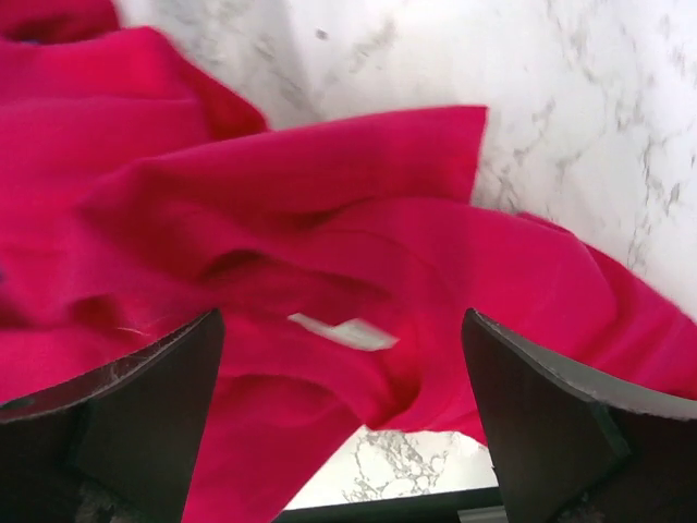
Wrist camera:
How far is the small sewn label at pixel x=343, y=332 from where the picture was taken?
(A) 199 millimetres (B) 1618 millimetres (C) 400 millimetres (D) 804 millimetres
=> A
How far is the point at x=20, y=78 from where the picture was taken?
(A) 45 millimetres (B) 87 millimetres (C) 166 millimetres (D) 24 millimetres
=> C
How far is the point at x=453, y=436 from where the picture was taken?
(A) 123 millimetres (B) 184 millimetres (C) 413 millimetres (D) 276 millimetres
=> D
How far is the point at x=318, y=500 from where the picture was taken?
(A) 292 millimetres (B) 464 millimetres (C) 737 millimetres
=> A
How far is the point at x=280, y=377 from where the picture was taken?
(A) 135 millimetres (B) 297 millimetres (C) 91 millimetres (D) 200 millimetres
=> D
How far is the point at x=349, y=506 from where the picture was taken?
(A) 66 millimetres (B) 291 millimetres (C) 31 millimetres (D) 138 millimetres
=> B
